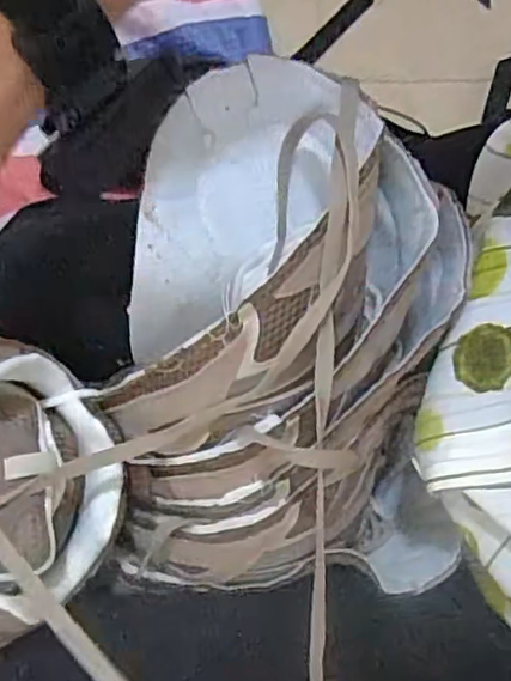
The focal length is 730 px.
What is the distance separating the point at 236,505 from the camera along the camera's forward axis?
0.350m

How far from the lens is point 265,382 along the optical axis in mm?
333

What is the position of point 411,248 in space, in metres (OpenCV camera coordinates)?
(0.074, -0.044, 0.354)

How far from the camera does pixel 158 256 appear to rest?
1.187 ft

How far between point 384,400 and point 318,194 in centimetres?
10.9

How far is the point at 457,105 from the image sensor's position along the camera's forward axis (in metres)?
0.905

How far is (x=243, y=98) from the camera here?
1.185ft

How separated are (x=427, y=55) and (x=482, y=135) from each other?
293 mm

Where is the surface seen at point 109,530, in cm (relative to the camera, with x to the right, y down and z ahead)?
(-7.2, 9.3, 35.3)

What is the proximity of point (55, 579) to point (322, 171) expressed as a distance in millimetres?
241

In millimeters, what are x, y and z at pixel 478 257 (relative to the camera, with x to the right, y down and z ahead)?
(109, -40, 362)

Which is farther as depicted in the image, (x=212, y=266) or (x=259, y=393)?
(x=212, y=266)

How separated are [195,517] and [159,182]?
0.167m

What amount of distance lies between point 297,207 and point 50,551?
0.208m

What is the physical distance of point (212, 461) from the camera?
0.342 meters

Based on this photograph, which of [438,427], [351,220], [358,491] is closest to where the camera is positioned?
[351,220]

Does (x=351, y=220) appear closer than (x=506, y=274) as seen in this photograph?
Yes

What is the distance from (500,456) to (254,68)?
0.212 meters

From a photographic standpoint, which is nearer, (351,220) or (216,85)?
(351,220)

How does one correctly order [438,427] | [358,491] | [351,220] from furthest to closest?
[358,491] > [438,427] > [351,220]

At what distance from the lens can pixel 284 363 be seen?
33.1 centimetres

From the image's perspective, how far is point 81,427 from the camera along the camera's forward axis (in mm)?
371

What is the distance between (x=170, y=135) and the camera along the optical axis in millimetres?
365
